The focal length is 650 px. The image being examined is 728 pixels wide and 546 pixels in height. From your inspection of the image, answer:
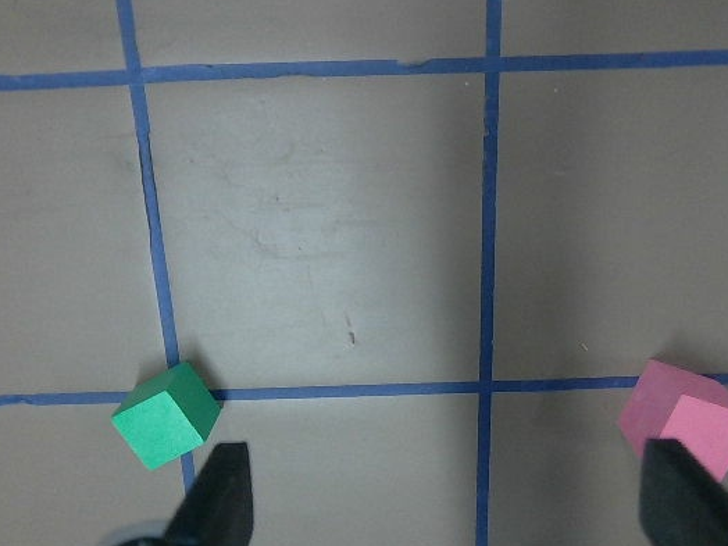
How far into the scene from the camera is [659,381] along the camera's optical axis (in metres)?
0.468

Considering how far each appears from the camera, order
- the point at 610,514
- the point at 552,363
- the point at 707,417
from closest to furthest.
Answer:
the point at 707,417, the point at 552,363, the point at 610,514

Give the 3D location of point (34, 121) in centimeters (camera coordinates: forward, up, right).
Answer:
(45.6, 10.3, -22.4)

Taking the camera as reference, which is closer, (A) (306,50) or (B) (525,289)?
(A) (306,50)

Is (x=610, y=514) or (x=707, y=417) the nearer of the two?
(x=707, y=417)

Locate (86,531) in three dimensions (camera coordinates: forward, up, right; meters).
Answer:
(0.551, -0.217, -0.233)

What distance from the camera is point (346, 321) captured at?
489mm

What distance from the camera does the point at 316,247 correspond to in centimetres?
47.4

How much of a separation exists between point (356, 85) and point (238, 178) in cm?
10.4

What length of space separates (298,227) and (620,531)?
371 millimetres

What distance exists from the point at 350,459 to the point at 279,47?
0.314 meters

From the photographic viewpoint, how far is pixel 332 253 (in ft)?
1.558

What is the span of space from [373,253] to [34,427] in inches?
11.98

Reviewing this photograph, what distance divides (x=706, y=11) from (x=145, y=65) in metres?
0.372

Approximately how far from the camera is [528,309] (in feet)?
1.580

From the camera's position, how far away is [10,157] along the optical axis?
0.464 metres

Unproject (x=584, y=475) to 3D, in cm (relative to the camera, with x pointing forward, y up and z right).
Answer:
(52.0, -16.7, 18.1)

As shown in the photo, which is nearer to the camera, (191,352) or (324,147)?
(324,147)

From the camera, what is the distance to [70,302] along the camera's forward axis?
0.493 m

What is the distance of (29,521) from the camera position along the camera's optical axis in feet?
1.806

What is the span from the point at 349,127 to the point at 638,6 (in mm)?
205

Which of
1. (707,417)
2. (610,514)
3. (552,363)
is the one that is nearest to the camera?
(707,417)

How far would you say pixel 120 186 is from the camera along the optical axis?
46.7cm
